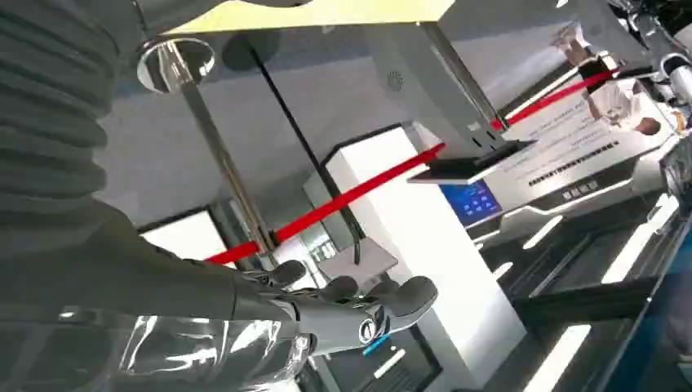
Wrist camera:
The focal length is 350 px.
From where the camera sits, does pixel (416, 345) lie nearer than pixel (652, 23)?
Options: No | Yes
No
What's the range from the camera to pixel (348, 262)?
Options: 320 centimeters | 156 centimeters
156 centimeters
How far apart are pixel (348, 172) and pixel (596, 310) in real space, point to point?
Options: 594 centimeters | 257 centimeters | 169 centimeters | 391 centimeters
257 centimeters
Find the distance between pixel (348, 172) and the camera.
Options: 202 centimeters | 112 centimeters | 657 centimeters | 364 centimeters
364 centimeters
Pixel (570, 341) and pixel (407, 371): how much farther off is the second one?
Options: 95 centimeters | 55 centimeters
95 centimeters
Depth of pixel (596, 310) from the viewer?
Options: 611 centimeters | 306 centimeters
306 centimeters
